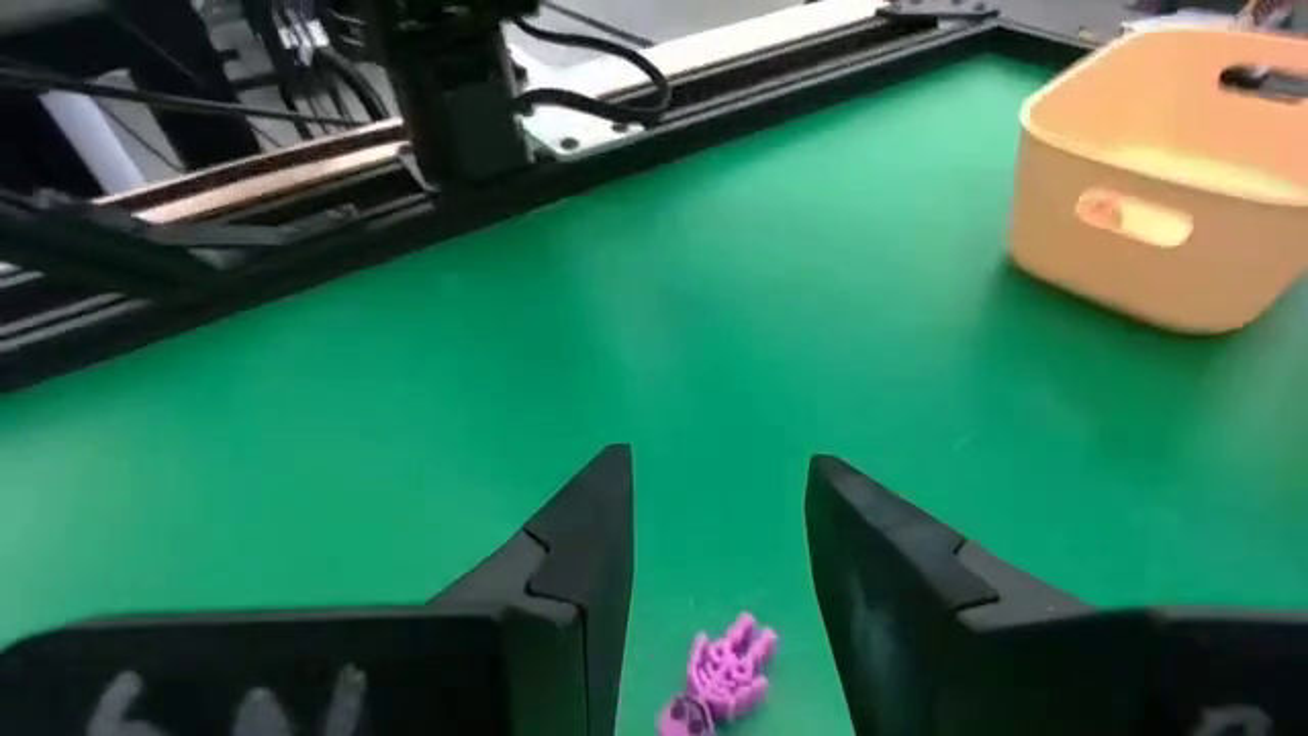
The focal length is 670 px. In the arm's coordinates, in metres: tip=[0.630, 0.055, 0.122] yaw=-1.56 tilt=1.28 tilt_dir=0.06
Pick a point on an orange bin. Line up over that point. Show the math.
Orange bin: pixel (1159, 201)
Going straight down, the gripper lands at: (746, 687)
Gap right in the image ≈ 0.146 m
Gap up in the image ≈ 0.124 m
Image right, in the arm's axes = (cos(yaw), sin(yaw)) = (cos(-1.56), sin(-1.56)) = (0.011, -1.000)
Image up, in the arm's axes = (-sin(yaw), cos(yaw)) = (1.000, 0.011)
Move = gap right × image right + gap up × image up = 0.146 × (0.011, -1.000) + 0.124 × (1.000, 0.011) = (0.126, -0.145) m
Target = tip + move = (0.630, 0.055) + (0.126, -0.145) = (0.756, -0.090) m
Distance to move = √(0.126² + (-0.145)²) = 0.192 m
Lined up before the move (within 0.02 m)? 0.192 ≥ 0.02, so no
